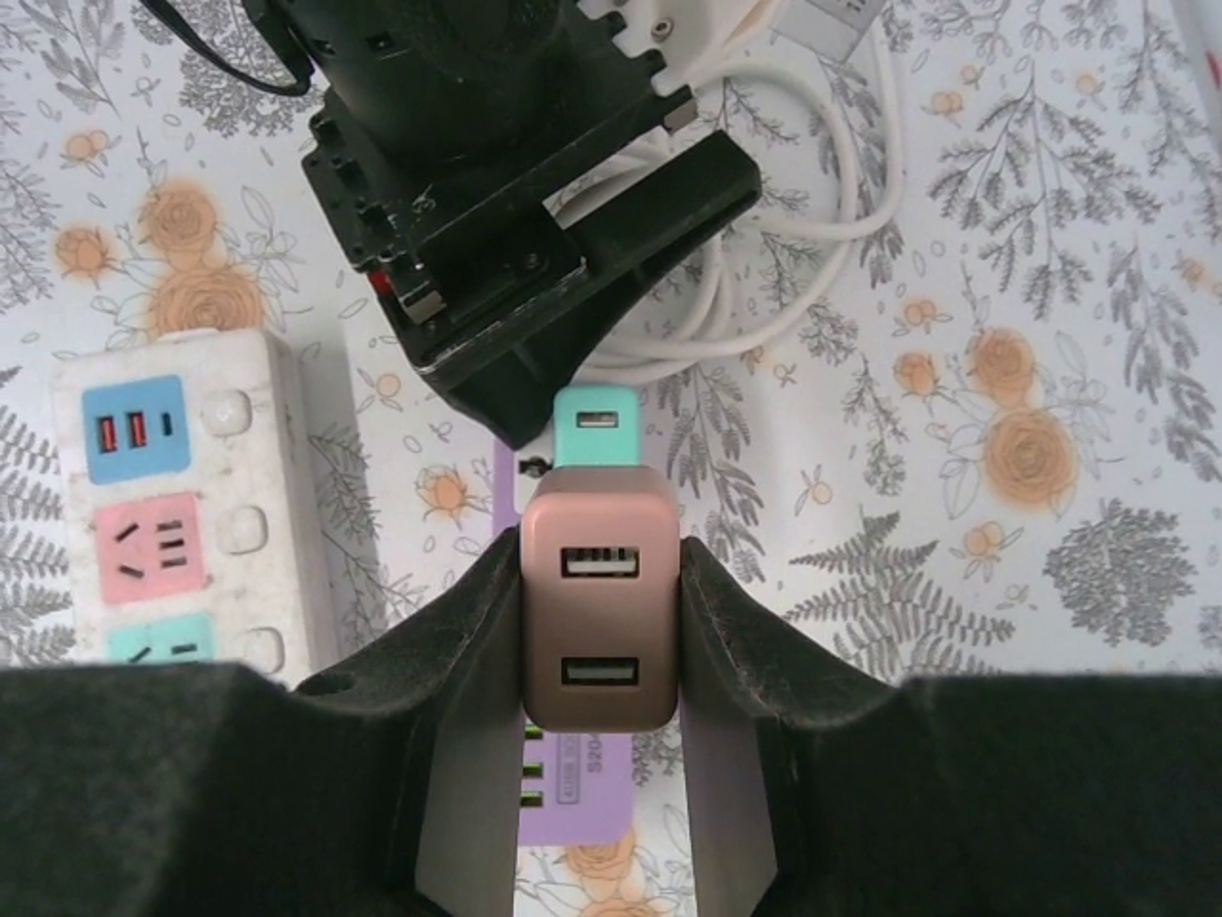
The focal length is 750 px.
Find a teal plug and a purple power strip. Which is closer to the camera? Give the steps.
Teal plug: at (596, 419), depth: about 23.6 cm
Purple power strip: at (569, 807), depth: about 5.5 cm
Depths: 5.5 < 23.6
Closer to the camera: purple power strip
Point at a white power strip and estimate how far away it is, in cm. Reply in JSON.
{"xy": [197, 564], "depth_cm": 25.4}
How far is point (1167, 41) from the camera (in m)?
0.347
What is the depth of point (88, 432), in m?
0.258
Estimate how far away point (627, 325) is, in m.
0.309
